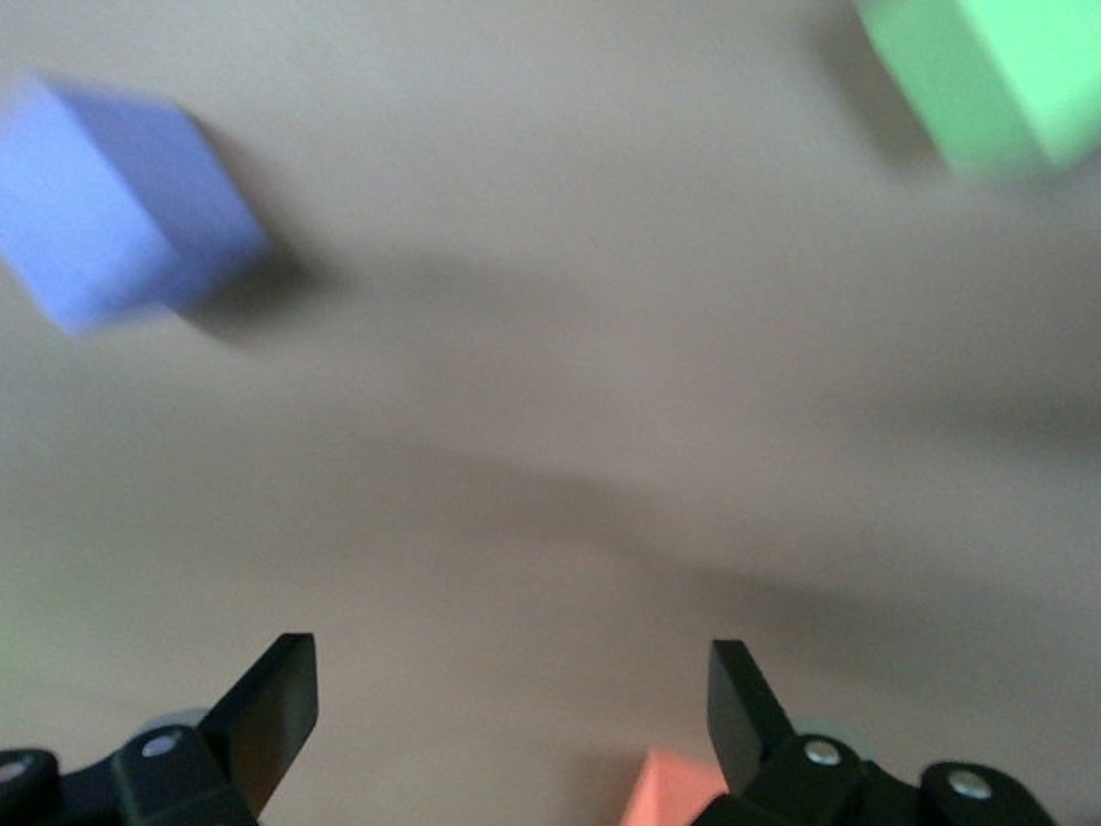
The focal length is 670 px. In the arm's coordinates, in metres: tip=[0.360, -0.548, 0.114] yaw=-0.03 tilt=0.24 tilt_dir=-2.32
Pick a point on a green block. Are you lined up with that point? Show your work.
Green block: at (1000, 76)
Where the gripper would land: (576, 493)
Error right in the picture: about 0.118 m
Error up in the picture: about 0.141 m
Picture right, in the arm's axes = (cos(yaw), sin(yaw)) = (cos(-0.03), sin(-0.03)) = (1.000, -0.030)
Picture up, in the arm's axes = (-sin(yaw), cos(yaw)) = (0.030, 1.000)
Move = error right * picture right + error up * picture up = 0.118 * (1.000, -0.030) + 0.141 * (0.030, 1.000) = (0.122, 0.137) m
Target = tip + move = (0.360, -0.548) + (0.122, 0.137) = (0.482, -0.411) m
Length of the move = sqrt(0.122^2 + 0.137^2) = 0.183 m
Lined up (within 0.02 m)? 0.183 >= 0.02, so no
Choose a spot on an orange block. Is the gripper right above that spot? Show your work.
Orange block: at (675, 790)
Where the gripper would land: (576, 493)
Error right in the picture: about 0.044 m
Error up in the picture: about -0.139 m
Picture right, in the arm's axes = (cos(yaw), sin(yaw)) = (cos(-0.03), sin(-0.03)) = (1.000, -0.030)
Picture up, in the arm's axes = (-sin(yaw), cos(yaw)) = (0.030, 1.000)
Move = error right * picture right + error up * picture up = 0.044 * (1.000, -0.030) + (-0.139) * (0.030, 1.000) = (0.040, -0.140) m
Target = tip + move = (0.360, -0.548) + (0.040, -0.140) = (0.400, -0.688) m
Length of the move = sqrt(0.040^2 + (-0.140)^2) = 0.146 m
Lined up (within 0.02 m)? 0.146 >= 0.02, so no
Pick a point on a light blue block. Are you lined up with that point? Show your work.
Light blue block: at (124, 219)
Where the gripper would land: (576, 493)
Error right in the picture: about -0.135 m
Error up in the picture: about 0.113 m
Picture right, in the arm's axes = (cos(yaw), sin(yaw)) = (cos(-0.03), sin(-0.03)) = (1.000, -0.030)
Picture up, in the arm's axes = (-sin(yaw), cos(yaw)) = (0.030, 1.000)
Move = error right * picture right + error up * picture up = -0.135 * (1.000, -0.030) + 0.113 * (0.030, 1.000) = (-0.132, 0.117) m
Target = tip + move = (0.360, -0.548) + (-0.132, 0.117) = (0.228, -0.431) m
Length of the move = sqrt((-0.132)^2 + 0.117^2) = 0.176 m
Lined up (within 0.02 m)? 0.176 >= 0.02, so no
